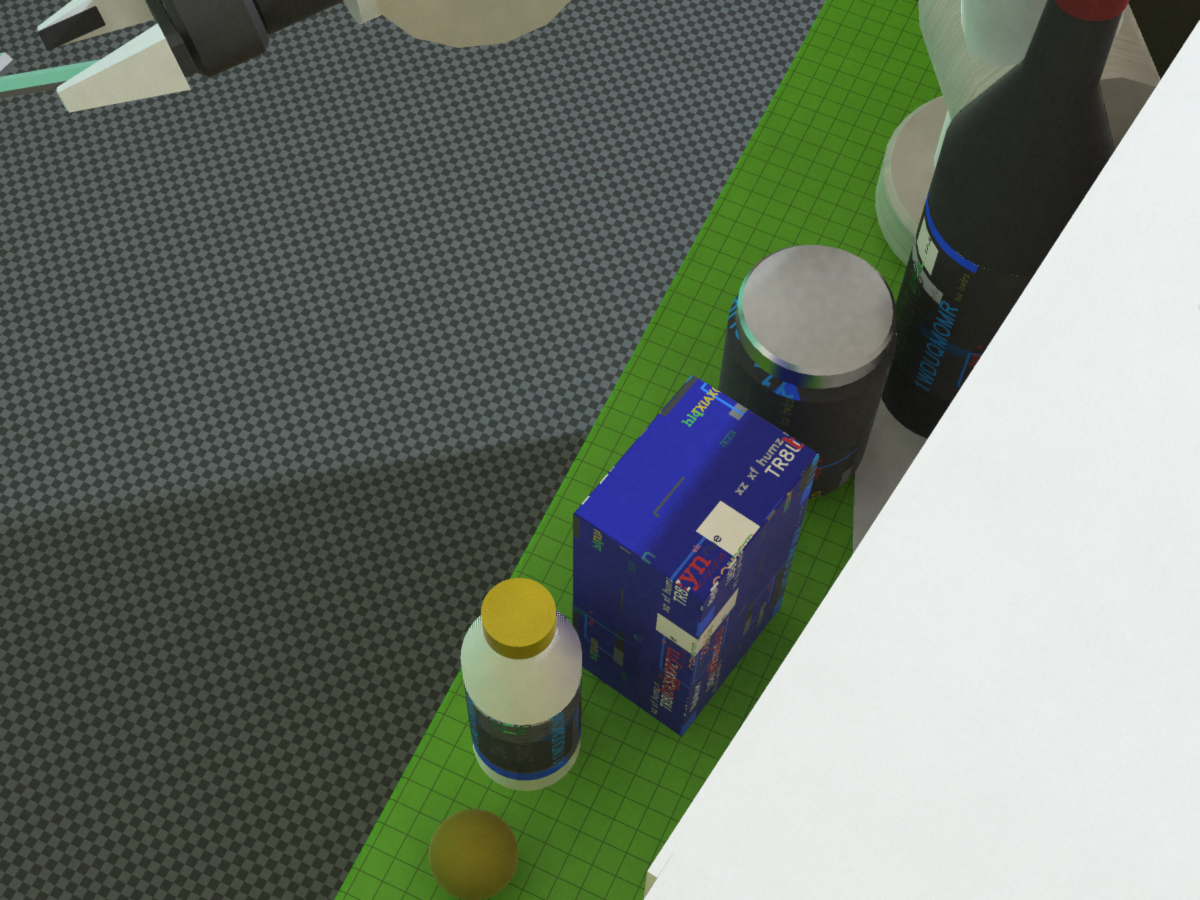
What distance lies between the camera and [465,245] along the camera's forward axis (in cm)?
181.1

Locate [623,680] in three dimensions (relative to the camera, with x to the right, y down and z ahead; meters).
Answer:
(0.011, 0.108, 0.798)

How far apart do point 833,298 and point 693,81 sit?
1200mm

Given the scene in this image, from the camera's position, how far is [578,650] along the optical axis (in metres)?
0.71

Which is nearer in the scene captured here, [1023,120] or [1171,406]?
[1171,406]

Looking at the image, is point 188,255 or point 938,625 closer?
point 938,625

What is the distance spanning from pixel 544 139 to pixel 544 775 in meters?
1.21

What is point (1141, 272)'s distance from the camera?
0.58m

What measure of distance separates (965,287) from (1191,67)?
0.561 ft

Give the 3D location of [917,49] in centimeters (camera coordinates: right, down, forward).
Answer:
(19.1, -24.1, 102.3)

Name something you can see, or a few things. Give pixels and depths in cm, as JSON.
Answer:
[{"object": "ball", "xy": [473, 854], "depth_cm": 73.6}, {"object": "bottle", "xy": [523, 686], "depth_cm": 69.4}]

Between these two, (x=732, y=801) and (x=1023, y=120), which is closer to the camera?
(x=732, y=801)

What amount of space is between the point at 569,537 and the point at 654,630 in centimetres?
14.0

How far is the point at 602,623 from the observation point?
760 mm

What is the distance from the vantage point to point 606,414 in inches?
35.15

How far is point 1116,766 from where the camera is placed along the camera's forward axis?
49.0 centimetres

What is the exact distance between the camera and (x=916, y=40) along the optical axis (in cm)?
102.7

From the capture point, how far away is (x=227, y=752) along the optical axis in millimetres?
1528
